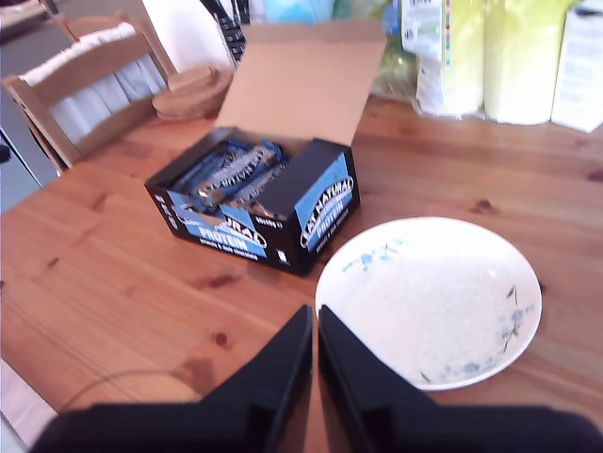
**Question:** Depth estimate for the bowl at (x=429, y=302), please. Use cm.
**Answer:** 40.9

**Question:** I need the actual distance from the bowl at (x=429, y=302) to the surface at (x=327, y=136), not the on-screen one. Use cm.
**Answer:** 23.4

**Question:** Please tell me whether the surface at (x=360, y=384) or the surface at (x=327, y=136) is farther from the camera.
**Answer:** surface at (x=327, y=136)

